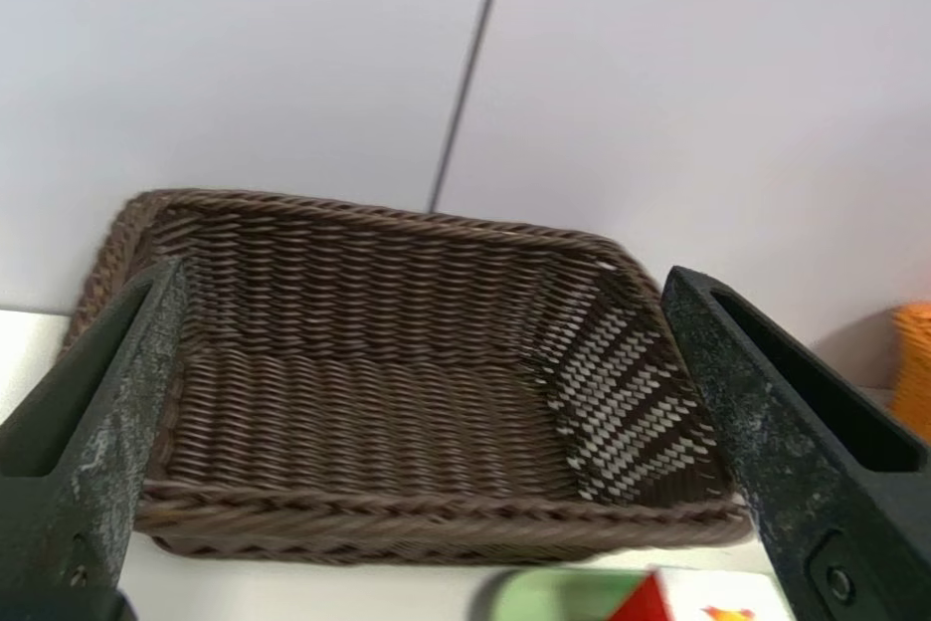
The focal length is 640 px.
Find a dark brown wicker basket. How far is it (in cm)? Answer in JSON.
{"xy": [435, 412], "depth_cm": 38.5}
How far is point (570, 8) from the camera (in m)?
0.31
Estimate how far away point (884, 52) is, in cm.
33.3
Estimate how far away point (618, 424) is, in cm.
35.1
